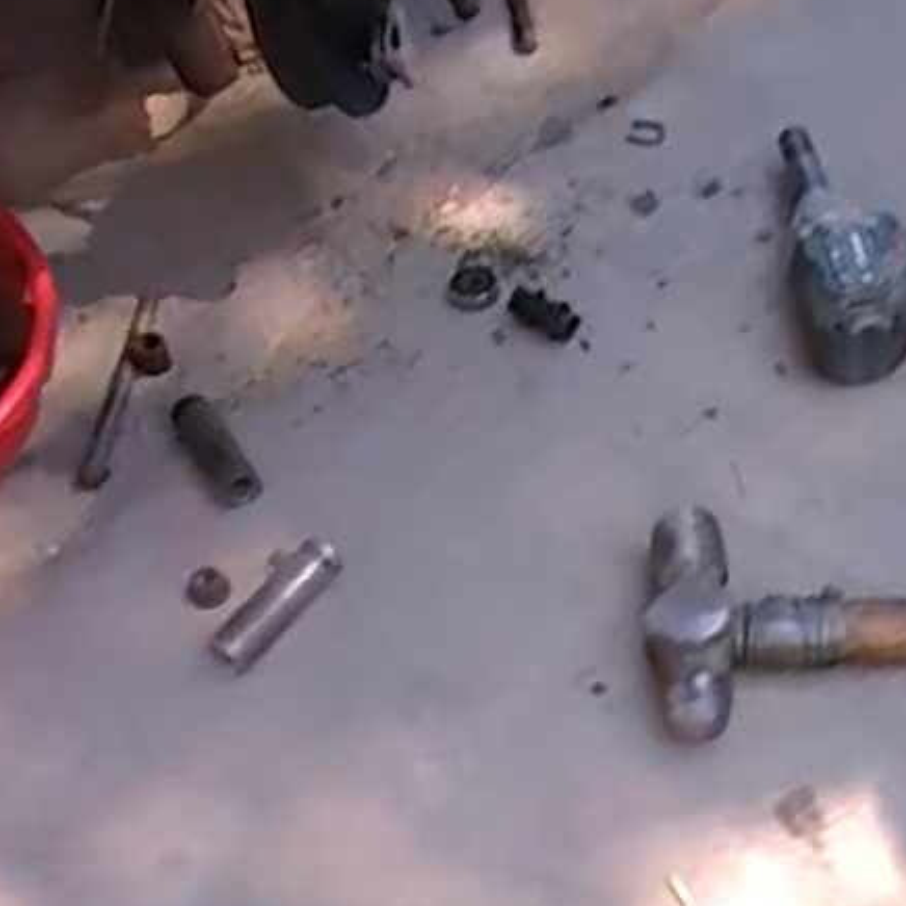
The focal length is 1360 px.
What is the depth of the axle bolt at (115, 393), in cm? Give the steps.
Edges: (155, 299), (84, 491)
Actual span ≈ 12.1 cm
Span in pixels = √((155 − 84)² + (491 − 299)²) = 205 px
Depth = focal length × actual span / span in pixels = 1360 × 12.1 / 205 = 80.3 cm
